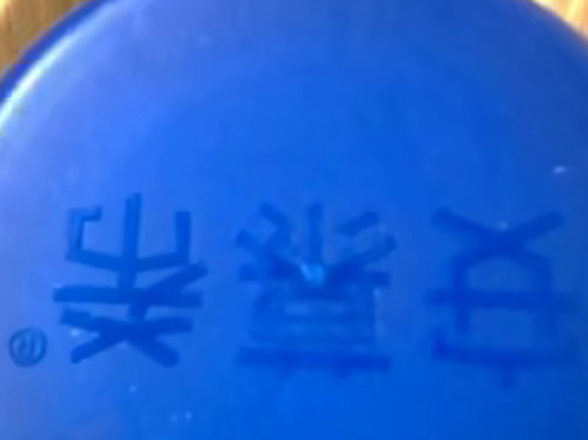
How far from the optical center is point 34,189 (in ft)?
0.217

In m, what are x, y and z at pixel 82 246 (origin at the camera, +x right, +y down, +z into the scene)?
(-0.018, 0.002, 0.064)

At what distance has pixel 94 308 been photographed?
0.205ft

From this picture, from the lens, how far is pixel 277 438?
0.197 feet

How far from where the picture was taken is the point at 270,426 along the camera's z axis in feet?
0.198

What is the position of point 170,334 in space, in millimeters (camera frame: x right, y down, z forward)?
(-10, 9, 62)

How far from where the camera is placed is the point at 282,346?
0.062m

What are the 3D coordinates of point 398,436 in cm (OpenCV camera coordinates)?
(0.8, 1.7, 6.1)

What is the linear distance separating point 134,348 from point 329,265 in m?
0.018

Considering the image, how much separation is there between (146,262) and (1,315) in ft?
0.043

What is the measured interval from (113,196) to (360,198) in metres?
0.021

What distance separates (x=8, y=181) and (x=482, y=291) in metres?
0.042

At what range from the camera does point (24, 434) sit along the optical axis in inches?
2.33

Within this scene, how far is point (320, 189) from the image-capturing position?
0.067 meters

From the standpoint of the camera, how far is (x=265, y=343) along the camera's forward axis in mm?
62

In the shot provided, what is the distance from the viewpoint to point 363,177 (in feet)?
0.224

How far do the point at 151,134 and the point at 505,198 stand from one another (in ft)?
0.102

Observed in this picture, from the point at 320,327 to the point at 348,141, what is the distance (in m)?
0.017
